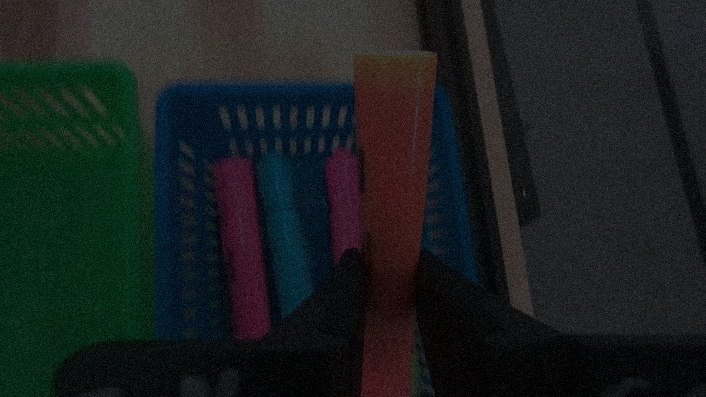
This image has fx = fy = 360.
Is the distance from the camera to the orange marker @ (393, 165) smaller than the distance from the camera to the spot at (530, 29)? Yes
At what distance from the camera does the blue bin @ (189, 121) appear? 137 millimeters
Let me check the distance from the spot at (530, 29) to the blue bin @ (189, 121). 1422 millimeters
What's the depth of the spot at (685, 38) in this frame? 1384 millimeters
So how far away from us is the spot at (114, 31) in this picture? 184 millimeters
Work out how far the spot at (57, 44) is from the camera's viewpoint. 178 millimeters
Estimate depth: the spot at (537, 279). 1073 millimeters
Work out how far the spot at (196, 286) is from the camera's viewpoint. 140 millimeters
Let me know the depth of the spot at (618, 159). 1217 millimeters
